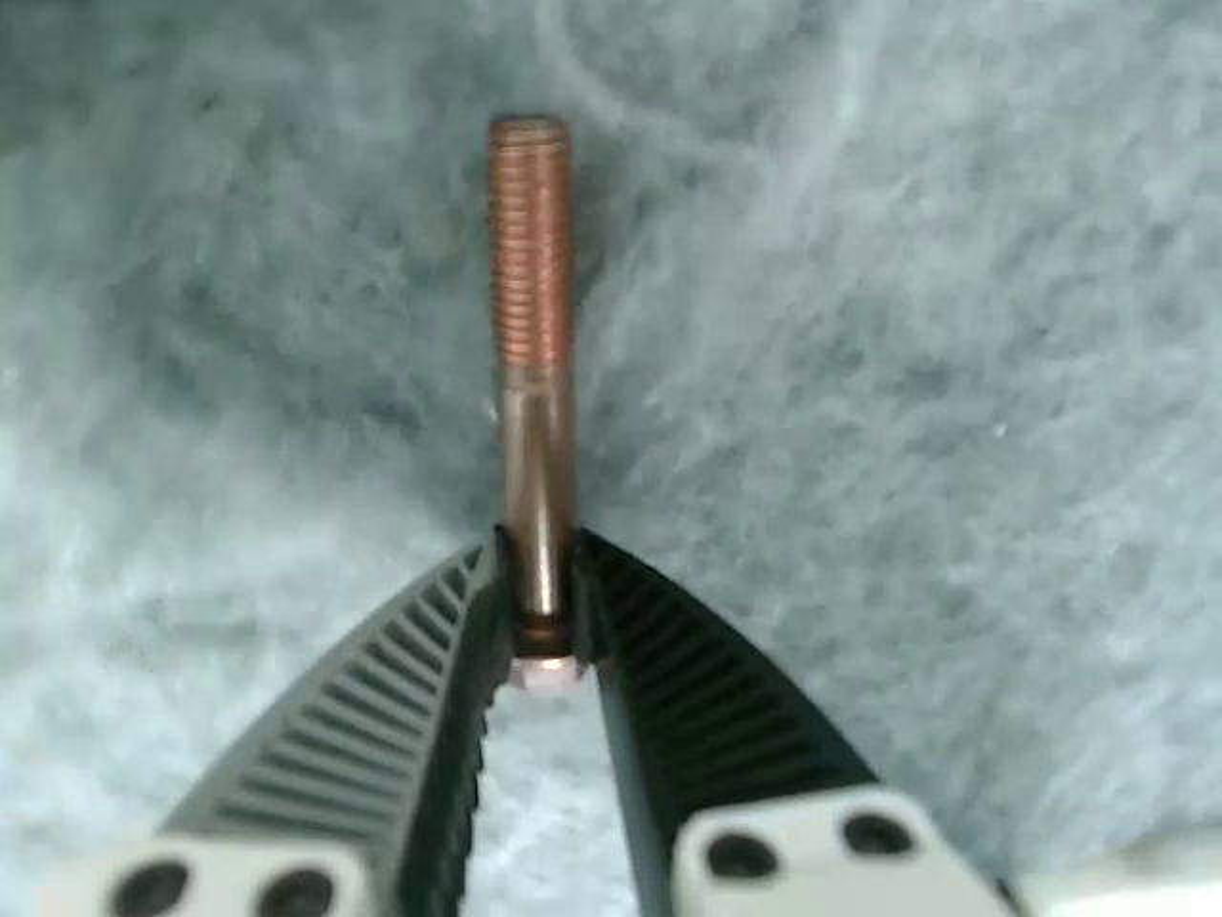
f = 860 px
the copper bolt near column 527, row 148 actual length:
7.1 cm
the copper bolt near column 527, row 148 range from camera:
9.4 cm
